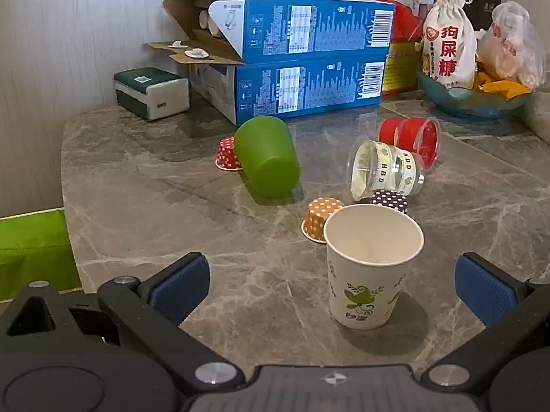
Which way would you flick the white paper cup seen at (373, 243), left or right from the camera's view, to widen its gap to the green cup seen at (265, 150)? Answer in JSON. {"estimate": "right"}
If this photo were flipped top to bottom, would the white paper cup seen at (373, 243) appear to the left or right of the green cup seen at (265, 150)? Answer in JSON. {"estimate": "right"}
